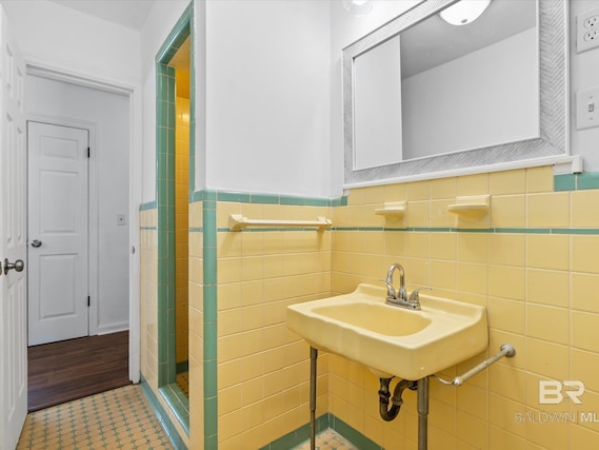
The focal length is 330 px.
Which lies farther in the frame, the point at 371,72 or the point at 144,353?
the point at 144,353

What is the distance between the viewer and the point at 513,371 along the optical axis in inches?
41.4

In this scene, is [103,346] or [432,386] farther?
[103,346]

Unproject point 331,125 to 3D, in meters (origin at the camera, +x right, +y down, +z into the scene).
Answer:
(0.17, -0.53, 1.75)

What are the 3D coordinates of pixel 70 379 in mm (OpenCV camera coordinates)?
(-1610, 1087, 2328)

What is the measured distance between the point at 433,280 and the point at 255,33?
4.37ft

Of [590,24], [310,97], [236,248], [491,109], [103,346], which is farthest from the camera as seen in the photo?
[103,346]

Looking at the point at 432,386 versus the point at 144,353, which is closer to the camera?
the point at 432,386

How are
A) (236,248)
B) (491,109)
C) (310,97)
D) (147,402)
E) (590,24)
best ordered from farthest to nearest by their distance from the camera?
(147,402), (310,97), (236,248), (491,109), (590,24)

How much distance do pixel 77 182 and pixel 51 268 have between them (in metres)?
0.83

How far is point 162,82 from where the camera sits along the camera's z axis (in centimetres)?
202

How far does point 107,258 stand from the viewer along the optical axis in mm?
3341

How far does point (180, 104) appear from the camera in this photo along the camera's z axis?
2496mm

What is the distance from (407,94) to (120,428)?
2229 mm

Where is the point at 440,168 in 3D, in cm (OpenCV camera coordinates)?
(55, -22, 125)

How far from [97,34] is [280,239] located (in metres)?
1.92

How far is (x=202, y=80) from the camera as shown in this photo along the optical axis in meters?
1.38

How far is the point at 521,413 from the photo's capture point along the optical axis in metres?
1.03

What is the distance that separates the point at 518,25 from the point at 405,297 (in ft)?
3.33

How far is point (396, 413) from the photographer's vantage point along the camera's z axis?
46.9 inches

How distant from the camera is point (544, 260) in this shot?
0.97 m

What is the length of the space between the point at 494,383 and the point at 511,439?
17cm

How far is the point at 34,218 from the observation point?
301cm
